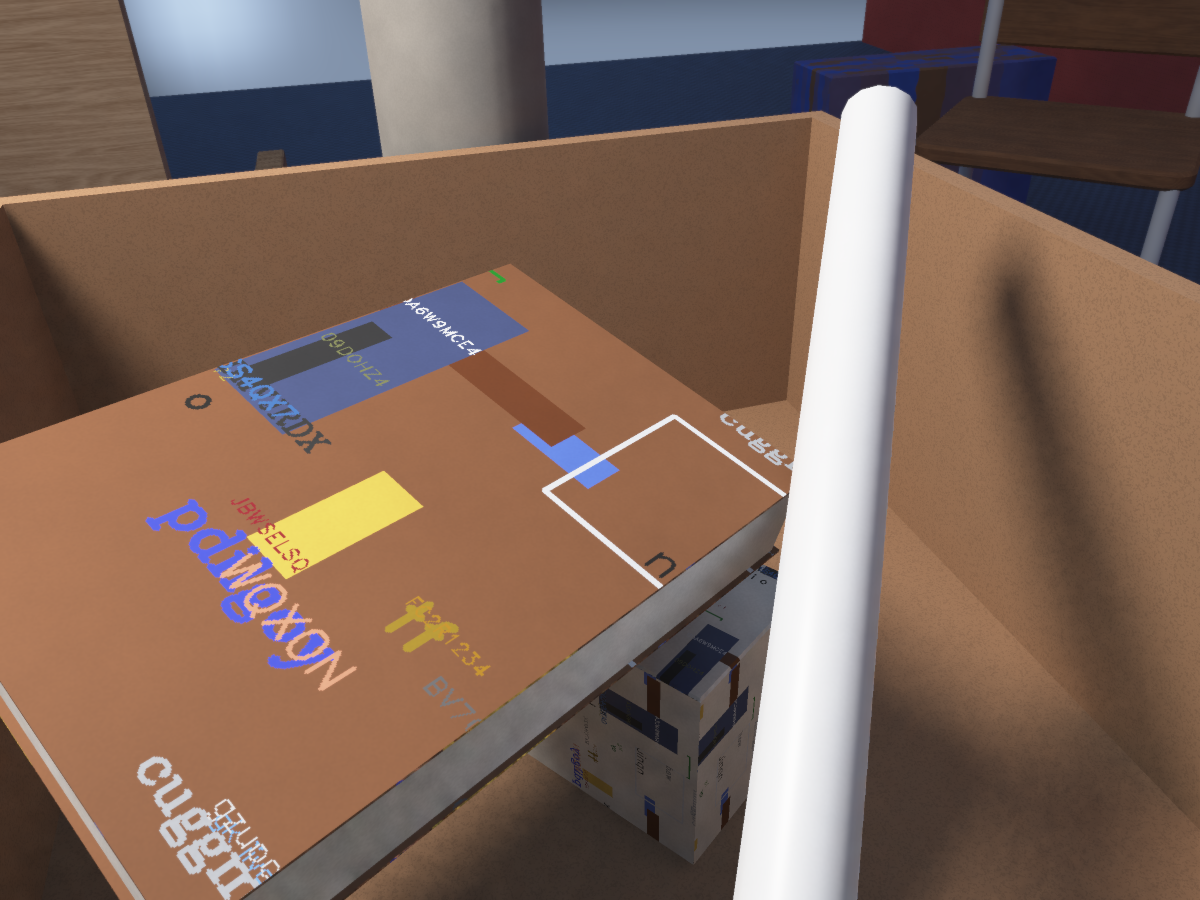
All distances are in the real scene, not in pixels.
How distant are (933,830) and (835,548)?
159 mm

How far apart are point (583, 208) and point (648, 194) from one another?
35 mm

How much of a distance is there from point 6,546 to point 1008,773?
325 millimetres

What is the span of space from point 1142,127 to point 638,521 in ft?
6.012

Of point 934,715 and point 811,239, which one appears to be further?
point 811,239

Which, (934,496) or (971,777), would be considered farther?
(934,496)

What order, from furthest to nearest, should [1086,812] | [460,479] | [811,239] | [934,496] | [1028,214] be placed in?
[811,239], [934,496], [1028,214], [1086,812], [460,479]

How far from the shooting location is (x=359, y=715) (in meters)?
0.183

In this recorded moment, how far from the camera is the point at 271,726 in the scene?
0.585 ft

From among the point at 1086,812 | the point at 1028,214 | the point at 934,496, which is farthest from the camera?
the point at 934,496

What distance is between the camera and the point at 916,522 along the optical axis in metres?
0.462

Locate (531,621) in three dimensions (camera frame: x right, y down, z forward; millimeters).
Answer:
(-15, 37, 207)

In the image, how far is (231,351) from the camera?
46.3 cm

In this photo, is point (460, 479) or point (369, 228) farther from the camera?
point (369, 228)

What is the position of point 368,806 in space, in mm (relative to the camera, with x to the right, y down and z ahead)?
(-42, 64, 171)

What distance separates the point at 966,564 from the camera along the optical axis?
42.8cm

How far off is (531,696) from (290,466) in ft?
0.267

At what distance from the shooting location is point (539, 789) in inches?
13.61

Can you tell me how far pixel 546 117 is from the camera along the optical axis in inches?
19.38

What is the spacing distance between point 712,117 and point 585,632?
375.1 cm

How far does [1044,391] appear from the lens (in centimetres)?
35.9

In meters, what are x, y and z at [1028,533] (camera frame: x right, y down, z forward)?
(0.173, 0.034, 0.383)

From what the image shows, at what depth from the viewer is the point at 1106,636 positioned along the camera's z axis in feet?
1.152
